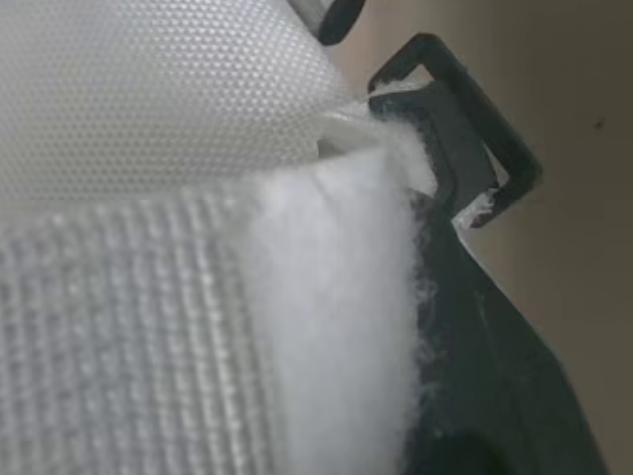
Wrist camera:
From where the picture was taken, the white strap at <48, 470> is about 0.06 meters away.
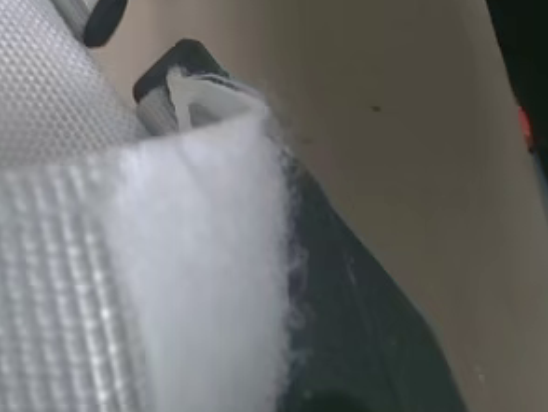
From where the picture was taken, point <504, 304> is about 0.21 meters away.
